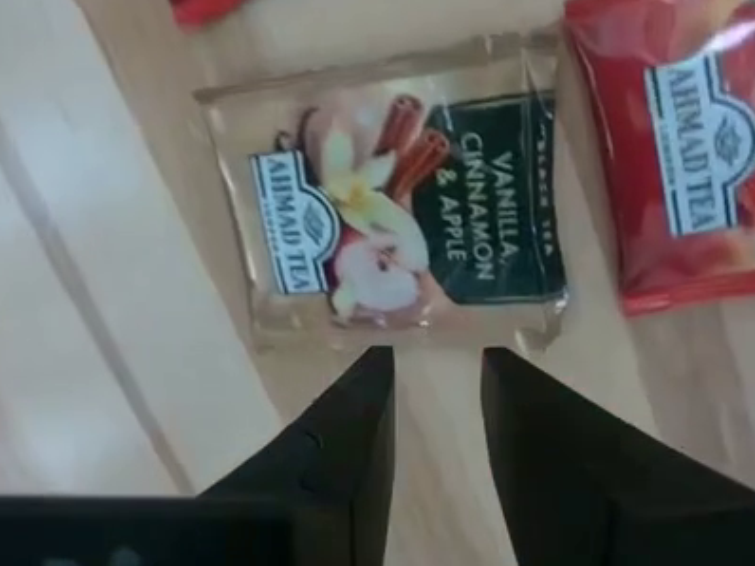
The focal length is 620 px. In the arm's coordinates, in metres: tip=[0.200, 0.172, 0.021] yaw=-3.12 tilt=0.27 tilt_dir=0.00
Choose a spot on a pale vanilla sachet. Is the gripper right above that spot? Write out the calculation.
Pale vanilla sachet: at (406, 202)
Going straight down, the gripper lands at: (464, 300)
Gap right in the picture ≈ -0.014 m
Gap up in the picture ≈ 0.022 m
Picture right, in the arm's axes = (cos(yaw), sin(yaw)) = (cos(-3.12), sin(-3.12)) = (-1.000, -0.022)
Picture up, in the arm's axes = (-sin(yaw), cos(yaw)) = (0.022, -1.000)
Move = gap right * picture right + gap up * picture up = -0.014 * (-1.000, -0.022) + 0.022 * (0.022, -1.000) = (0.014, -0.022) m
New position = tip + move = (0.200, 0.172) + (0.014, -0.022) = (0.214, 0.150) m
Distance to move = sqrt(0.014^2 + (-0.022)^2) = 0.026 m
Lined up (within 0.02 m)? 0.026 >= 0.02, so no
